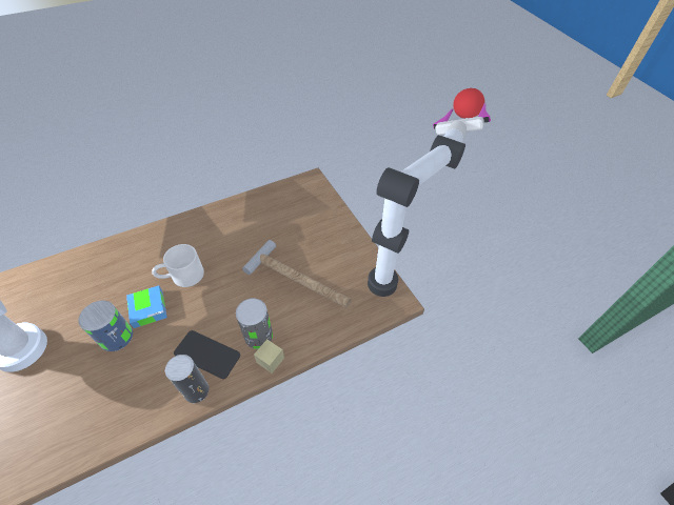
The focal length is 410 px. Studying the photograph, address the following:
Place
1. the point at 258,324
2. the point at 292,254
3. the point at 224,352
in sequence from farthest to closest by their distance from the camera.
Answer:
the point at 292,254 > the point at 224,352 > the point at 258,324

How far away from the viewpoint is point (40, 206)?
2275mm

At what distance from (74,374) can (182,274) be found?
313 mm

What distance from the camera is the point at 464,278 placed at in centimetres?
199.8

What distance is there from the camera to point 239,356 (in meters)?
0.931

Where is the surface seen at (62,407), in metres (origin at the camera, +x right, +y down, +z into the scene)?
(-0.577, 0.327, 0.864)

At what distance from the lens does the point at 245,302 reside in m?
0.885

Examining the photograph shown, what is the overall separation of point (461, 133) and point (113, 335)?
0.907 m

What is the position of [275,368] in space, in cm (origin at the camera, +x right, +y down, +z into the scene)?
(-13.8, 26.0, 91.8)

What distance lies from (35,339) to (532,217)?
2.234m

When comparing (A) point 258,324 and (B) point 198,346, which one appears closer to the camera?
(A) point 258,324

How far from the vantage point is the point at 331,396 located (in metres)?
1.637

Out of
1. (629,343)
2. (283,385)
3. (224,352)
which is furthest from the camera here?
(629,343)

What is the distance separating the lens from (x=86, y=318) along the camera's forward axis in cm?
87.2

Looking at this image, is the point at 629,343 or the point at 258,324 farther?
the point at 629,343

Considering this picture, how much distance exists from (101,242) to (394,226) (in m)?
0.828

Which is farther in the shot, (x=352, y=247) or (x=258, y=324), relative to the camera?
(x=352, y=247)

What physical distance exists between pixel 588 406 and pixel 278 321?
136.7 centimetres

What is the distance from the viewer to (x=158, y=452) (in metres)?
1.503

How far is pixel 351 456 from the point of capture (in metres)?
1.502

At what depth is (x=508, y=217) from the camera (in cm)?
225.4

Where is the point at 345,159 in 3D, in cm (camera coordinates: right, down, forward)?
(5.6, -57.8, 254.9)

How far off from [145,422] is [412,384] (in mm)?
1096
